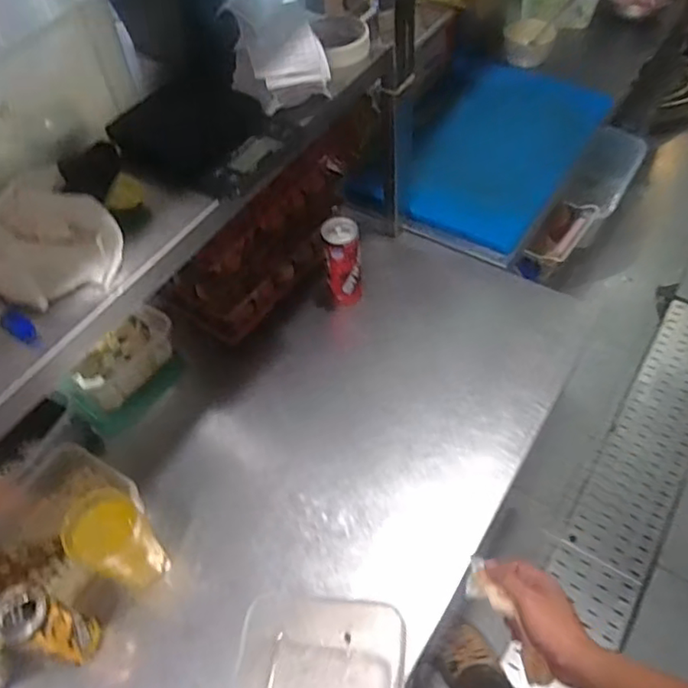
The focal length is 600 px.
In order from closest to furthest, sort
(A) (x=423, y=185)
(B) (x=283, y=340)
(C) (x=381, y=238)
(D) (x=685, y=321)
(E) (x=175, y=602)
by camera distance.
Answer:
(E) (x=175, y=602)
(B) (x=283, y=340)
(C) (x=381, y=238)
(A) (x=423, y=185)
(D) (x=685, y=321)

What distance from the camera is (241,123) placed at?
868 millimetres

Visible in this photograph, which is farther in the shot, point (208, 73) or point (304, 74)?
point (208, 73)

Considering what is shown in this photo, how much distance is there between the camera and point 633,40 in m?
1.549

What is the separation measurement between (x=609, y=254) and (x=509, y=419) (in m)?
1.453

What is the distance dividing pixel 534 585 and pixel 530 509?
1.006m

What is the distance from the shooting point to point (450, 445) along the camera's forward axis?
82.3 cm

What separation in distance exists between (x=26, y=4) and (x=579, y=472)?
5.121 feet

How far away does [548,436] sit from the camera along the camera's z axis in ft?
5.560

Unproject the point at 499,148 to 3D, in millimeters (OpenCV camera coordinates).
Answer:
(343, -430, 1325)

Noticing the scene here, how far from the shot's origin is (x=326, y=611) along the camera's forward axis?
28.08 inches

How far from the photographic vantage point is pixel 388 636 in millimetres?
681

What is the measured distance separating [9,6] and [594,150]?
5.045 feet

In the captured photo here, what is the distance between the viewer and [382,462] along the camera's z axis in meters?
0.813

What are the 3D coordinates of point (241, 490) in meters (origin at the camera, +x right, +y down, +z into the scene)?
(-0.141, 0.200, 0.823)

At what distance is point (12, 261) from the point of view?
540mm

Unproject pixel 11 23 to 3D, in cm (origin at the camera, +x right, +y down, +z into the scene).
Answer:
(-39.3, -37.9, 71.0)

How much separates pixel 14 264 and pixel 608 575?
147.5 centimetres

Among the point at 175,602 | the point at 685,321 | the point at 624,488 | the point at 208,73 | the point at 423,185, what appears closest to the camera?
the point at 175,602

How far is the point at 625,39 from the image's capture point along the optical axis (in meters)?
1.536

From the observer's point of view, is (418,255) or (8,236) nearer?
(8,236)

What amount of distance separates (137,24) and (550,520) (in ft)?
4.690

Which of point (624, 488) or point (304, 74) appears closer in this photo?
point (304, 74)
